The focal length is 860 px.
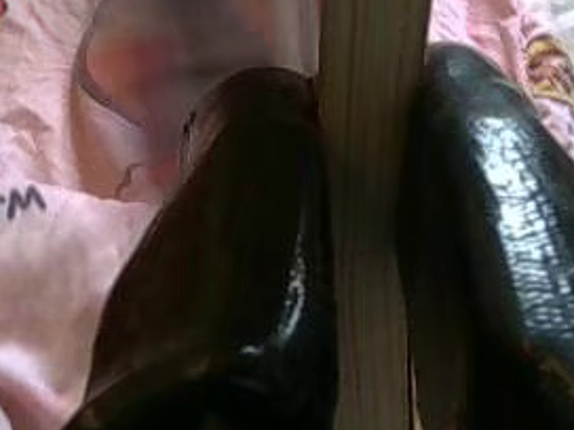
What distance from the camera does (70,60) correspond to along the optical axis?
2.006ft

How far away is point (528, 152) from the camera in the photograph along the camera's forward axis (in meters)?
0.07

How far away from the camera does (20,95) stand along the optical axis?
58.2 centimetres

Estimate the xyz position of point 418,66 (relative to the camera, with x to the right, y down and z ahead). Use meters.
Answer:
(0.013, -0.015, 0.082)

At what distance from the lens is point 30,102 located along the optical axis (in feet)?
1.89

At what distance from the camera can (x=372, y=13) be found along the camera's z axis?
7.8 centimetres

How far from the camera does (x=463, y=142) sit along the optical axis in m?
0.07

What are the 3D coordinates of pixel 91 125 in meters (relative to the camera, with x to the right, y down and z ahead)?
(-0.129, -0.060, 0.558)

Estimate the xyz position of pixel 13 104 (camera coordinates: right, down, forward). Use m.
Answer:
(-0.185, -0.076, 0.576)

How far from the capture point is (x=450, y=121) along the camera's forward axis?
7.7 cm

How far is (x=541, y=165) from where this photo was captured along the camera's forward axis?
70 mm

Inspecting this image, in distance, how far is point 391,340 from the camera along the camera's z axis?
0.339ft
